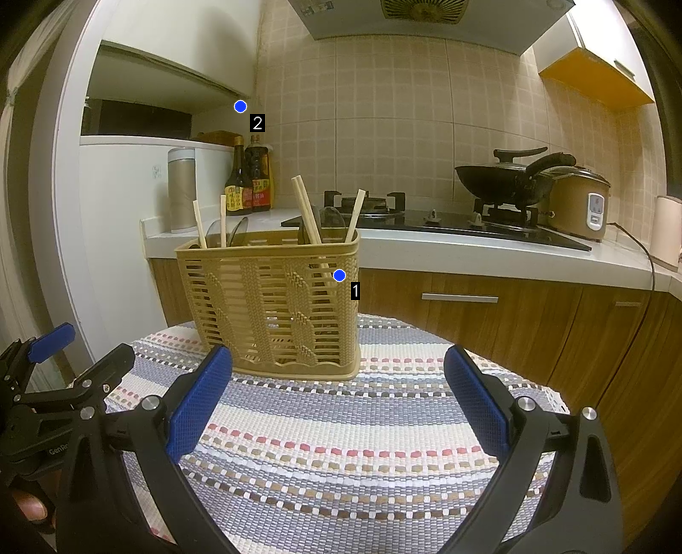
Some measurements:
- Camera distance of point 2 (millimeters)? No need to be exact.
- 885 mm.
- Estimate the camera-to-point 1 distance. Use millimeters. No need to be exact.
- 219 mm.
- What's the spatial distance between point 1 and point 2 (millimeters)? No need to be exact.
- 1070 mm.
